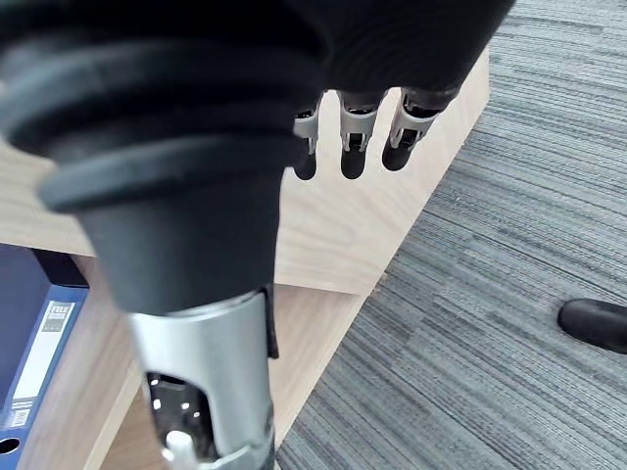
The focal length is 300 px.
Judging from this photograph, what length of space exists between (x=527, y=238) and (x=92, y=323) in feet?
2.14

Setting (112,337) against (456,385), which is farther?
(456,385)

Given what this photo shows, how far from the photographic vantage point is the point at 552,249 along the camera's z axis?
1.591 ft

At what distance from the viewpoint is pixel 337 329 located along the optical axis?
609 mm

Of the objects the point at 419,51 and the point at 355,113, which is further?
the point at 355,113

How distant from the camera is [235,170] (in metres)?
0.05

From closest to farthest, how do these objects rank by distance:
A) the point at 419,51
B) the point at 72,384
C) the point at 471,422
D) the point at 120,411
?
the point at 419,51
the point at 120,411
the point at 72,384
the point at 471,422

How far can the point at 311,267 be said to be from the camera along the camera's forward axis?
1.220 feet

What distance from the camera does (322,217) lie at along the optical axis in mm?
335

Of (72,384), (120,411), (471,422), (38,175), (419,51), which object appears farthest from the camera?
(471,422)

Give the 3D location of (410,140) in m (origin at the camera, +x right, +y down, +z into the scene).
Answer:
(0.055, -0.056, 0.153)

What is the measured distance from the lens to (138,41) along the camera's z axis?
1.58 inches

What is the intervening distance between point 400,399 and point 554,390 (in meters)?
0.24

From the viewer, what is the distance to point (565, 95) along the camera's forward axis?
516 mm

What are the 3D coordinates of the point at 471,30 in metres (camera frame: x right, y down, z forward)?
(0.035, -0.046, 0.061)

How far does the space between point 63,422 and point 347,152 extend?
16.80 inches

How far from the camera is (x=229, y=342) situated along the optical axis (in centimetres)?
6.1

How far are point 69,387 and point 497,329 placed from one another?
626 mm

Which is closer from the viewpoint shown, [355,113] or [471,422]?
[355,113]

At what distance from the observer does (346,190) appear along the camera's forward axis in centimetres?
34.5

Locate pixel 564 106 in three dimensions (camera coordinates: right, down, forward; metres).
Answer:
(0.462, -0.251, 0.514)

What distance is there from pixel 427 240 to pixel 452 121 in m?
0.22

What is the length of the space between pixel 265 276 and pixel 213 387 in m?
0.03
